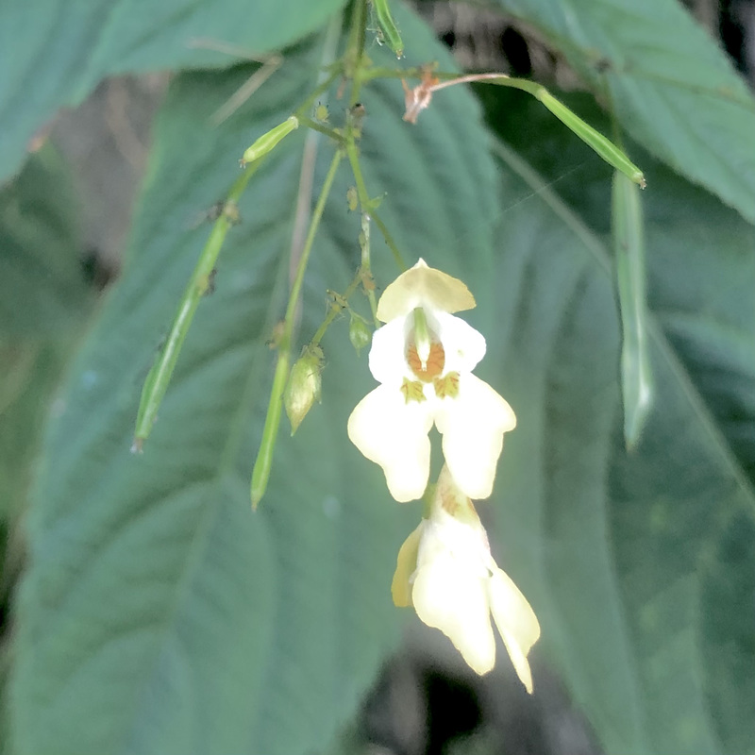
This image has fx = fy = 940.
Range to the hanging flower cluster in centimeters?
7.2 centimetres
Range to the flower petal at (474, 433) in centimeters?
7.2 centimetres
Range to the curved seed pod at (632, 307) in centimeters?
7.4 centimetres
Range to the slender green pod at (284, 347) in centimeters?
7.1 centimetres
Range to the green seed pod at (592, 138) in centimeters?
7.1 centimetres
